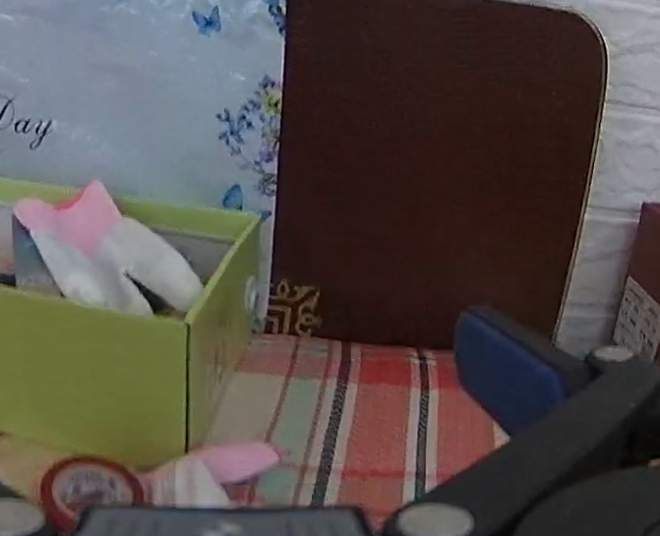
**Which has the larger distance to the camera, pixel (586, 268) or pixel (81, 493)?**
Pixel (586, 268).

**depth of pixel (370, 264)**
About 49.3cm.

**Need depth of pixel (654, 92) from the camera.**
About 47.1cm.

**Say whether pixel (99, 275) is located less than 60cm from the camera that shot this.**
Yes.

